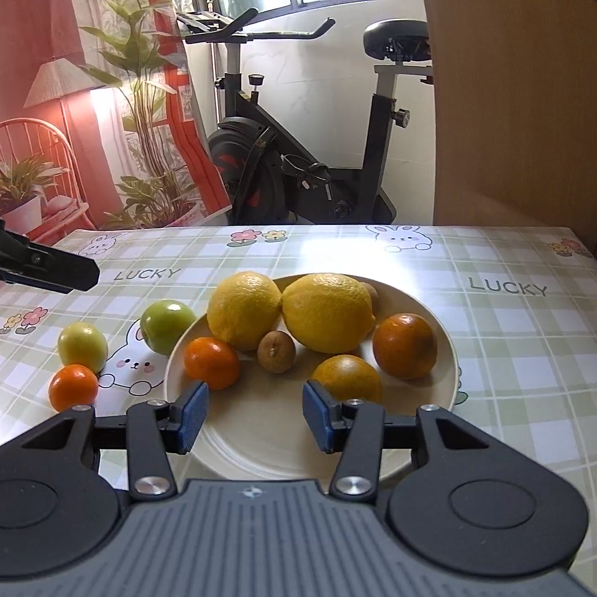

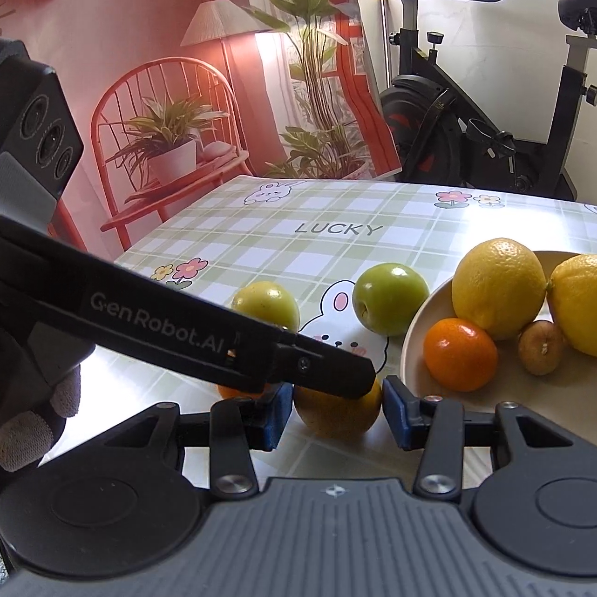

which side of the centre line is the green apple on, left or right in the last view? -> right
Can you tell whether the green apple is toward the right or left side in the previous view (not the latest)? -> left
